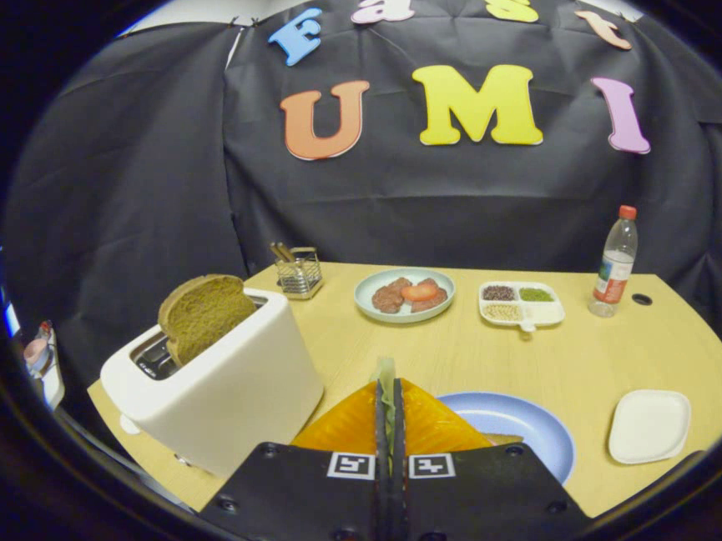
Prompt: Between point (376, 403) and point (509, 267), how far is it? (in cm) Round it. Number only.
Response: 75

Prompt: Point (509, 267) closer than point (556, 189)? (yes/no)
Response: no

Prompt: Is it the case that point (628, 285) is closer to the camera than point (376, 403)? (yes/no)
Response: no

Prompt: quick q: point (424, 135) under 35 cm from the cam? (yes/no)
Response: no

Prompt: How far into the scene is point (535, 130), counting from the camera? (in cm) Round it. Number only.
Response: 53

